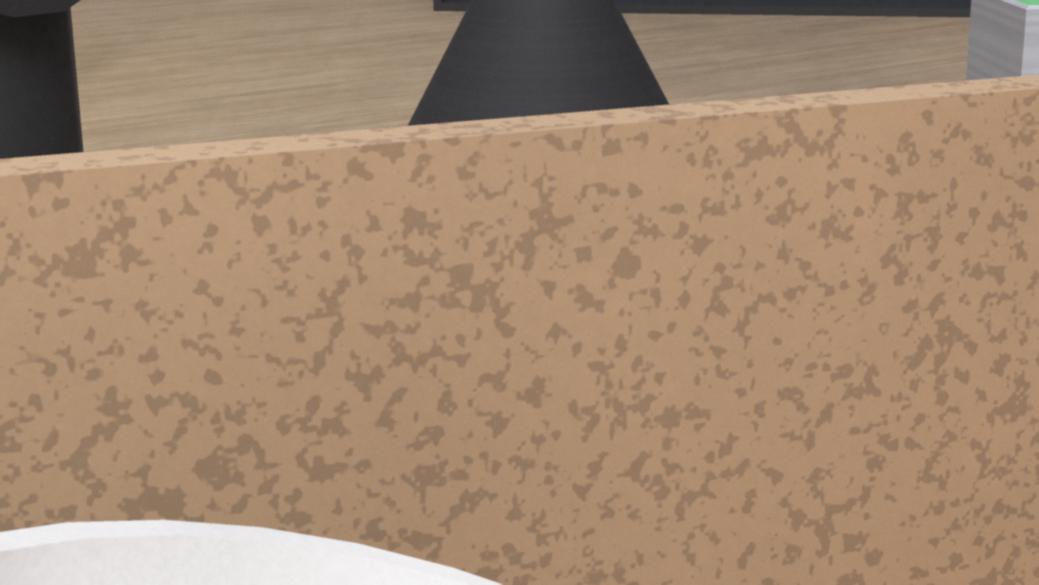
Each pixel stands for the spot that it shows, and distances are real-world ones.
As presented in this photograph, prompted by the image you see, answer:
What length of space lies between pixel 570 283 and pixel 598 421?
2.2cm

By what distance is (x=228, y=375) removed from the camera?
0.22 m

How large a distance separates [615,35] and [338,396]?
16.4cm

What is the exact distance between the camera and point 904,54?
4.552 feet

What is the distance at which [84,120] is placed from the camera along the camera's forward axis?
1.14 meters

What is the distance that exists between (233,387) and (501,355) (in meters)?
0.04

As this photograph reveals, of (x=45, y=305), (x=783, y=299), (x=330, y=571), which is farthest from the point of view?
(x=783, y=299)

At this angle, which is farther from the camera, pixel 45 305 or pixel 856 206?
pixel 856 206

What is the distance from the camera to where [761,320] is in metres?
0.25

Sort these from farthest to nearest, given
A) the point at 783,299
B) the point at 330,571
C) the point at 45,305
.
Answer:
the point at 783,299 > the point at 45,305 > the point at 330,571

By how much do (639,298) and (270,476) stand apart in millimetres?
60

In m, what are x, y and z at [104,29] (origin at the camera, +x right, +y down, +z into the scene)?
(-0.401, -0.254, 1.590)

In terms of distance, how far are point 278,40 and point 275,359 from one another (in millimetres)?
1316

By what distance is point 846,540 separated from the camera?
26.9 centimetres

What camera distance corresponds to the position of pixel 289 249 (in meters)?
0.22

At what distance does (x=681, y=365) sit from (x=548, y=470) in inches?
1.01

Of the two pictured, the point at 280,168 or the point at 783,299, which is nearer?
the point at 280,168

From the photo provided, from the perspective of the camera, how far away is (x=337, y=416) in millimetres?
231

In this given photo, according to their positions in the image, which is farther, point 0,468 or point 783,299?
point 783,299

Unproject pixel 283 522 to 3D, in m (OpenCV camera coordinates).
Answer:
(-0.033, 0.032, 0.232)

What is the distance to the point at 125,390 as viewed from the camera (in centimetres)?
21.9

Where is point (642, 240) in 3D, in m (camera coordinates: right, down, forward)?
(0.018, -0.008, 0.240)

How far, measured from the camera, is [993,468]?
276 mm
